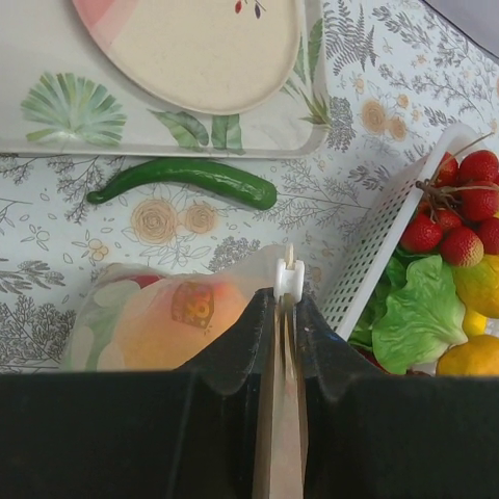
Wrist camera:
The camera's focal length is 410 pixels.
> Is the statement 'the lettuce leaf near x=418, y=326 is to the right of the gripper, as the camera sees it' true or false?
true
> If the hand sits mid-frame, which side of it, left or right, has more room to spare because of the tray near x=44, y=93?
right
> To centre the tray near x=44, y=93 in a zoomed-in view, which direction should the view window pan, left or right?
left
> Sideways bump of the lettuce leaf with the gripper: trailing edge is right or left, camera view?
left
